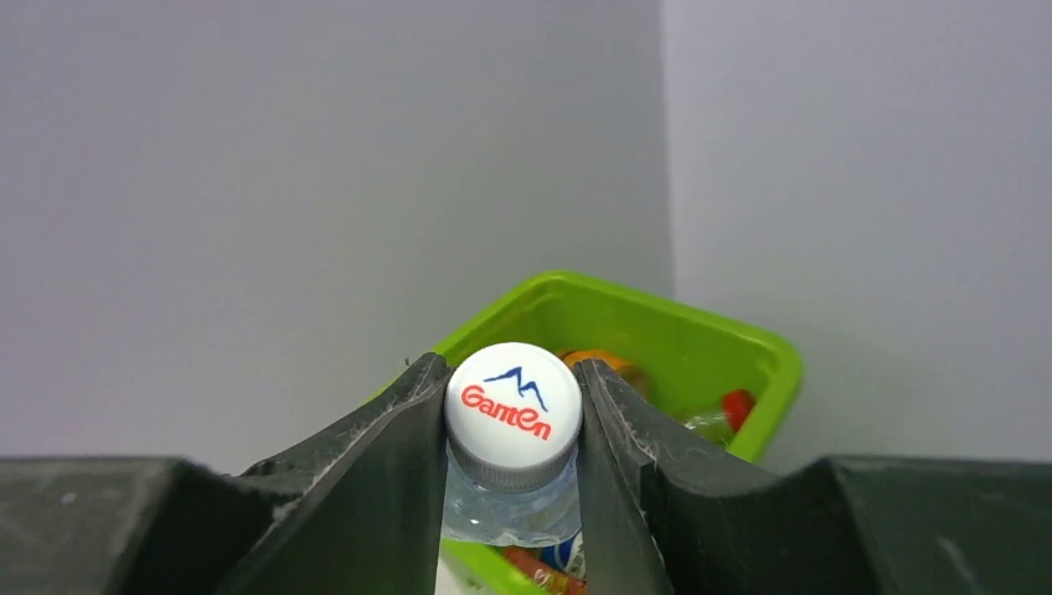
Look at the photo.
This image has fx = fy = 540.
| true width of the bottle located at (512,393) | 2.7 cm |
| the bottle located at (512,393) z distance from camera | 11.8 cm |
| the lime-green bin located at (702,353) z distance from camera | 50.3 cm |
